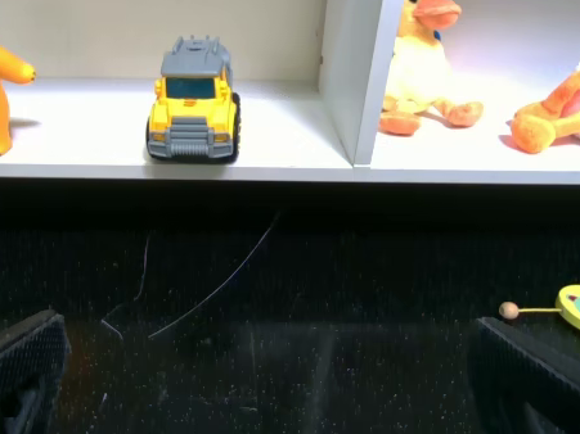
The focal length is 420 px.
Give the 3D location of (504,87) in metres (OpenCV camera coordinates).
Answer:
(0.224, -0.137, 0.466)

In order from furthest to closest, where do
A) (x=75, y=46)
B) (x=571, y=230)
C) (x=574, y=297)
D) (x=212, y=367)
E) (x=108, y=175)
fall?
(x=571, y=230), (x=75, y=46), (x=574, y=297), (x=108, y=175), (x=212, y=367)

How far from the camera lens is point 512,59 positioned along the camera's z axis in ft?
1.50

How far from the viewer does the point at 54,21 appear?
399 mm

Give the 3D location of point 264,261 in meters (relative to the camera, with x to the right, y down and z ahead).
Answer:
(-0.023, 0.038, 0.361)

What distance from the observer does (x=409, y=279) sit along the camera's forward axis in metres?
0.36

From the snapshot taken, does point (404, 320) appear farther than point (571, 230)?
No

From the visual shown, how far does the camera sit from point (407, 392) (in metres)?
0.27

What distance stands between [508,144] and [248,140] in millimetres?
212

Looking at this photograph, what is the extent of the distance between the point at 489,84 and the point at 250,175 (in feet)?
1.02

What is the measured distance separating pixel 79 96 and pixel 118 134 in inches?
4.16

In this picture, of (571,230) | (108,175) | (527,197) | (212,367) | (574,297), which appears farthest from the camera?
(527,197)

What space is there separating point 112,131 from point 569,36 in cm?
45.3

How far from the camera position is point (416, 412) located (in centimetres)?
25.6

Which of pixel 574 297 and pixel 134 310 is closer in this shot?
pixel 134 310

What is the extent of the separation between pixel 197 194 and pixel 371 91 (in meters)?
0.23

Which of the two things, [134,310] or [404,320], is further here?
[404,320]

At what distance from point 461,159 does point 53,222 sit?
362mm

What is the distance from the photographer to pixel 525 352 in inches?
3.33

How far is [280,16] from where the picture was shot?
427 millimetres

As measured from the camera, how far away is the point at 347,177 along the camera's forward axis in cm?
30.9

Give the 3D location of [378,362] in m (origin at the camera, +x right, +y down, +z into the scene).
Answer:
(0.058, 0.097, 0.285)

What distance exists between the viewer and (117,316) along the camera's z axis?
0.953ft
